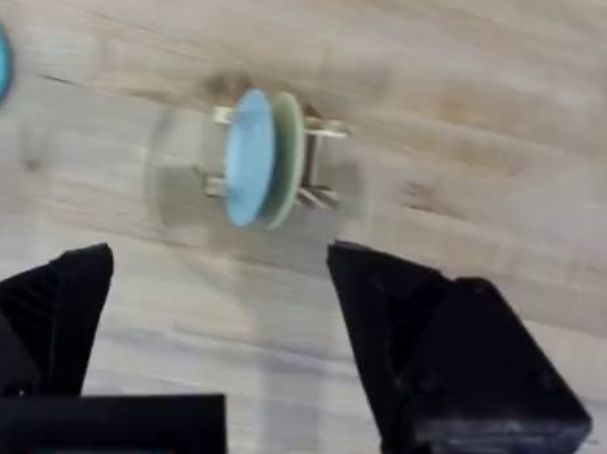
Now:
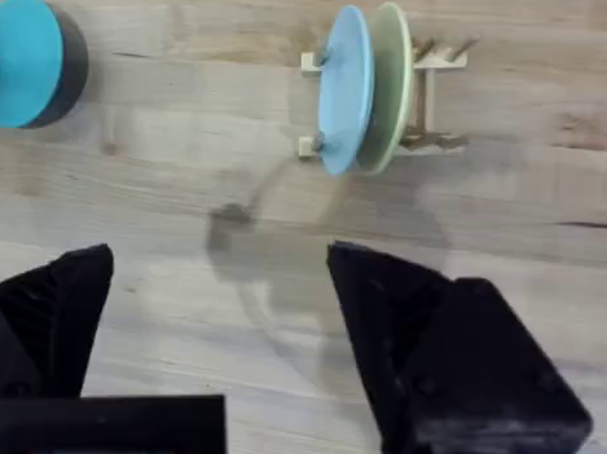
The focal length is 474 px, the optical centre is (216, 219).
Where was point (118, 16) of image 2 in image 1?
[47, 40]
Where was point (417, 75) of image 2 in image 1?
[307, 138]
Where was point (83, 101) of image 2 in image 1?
[6, 117]
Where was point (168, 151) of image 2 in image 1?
[89, 174]
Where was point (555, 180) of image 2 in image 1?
[398, 231]
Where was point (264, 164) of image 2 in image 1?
[175, 195]
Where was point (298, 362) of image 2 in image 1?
[189, 361]
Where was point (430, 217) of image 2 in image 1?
[305, 252]
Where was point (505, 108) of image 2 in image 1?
[370, 171]
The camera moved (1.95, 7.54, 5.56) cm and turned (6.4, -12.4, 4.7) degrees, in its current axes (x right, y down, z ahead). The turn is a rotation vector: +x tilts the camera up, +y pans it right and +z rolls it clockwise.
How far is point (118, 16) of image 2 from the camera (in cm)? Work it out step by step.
Same point in image 1: (47, 40)
Lens distortion: small
With the camera's turn undone = (47, 40) rotated by (-6.4, 12.4, -4.7) degrees = (149, 115)
Disparity in y = 115 - 16 = 99 px
Pixels from centre = 115 - 219 = -104 px
Depth = (focal length · move down - pixels from centre · move ahead) / disparity = (474 · 7.54 - (-104) · 5.56) / 99 = (3573.96 - (-578.24)) / 99 = 4152.2 / 99 = 41.9 cm
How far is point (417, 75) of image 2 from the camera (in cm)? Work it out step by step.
Same point in image 1: (307, 138)
Lens distortion: small
With the camera's turn undone = (307, 138) rotated by (-6.4, 12.4, -4.7) degrees = (412, 176)
Disparity in y = 176 - 75 = 101 px
Pixels from centre = 176 - 219 = -43 px
Depth = (focal length · move down - pixels from centre · move ahead) / disparity = (474 · 7.54 - (-43) · 5.56) / 101 = (3573.96 - (-239.08)) / 101 = 3813.04 / 101 = 37.8 cm
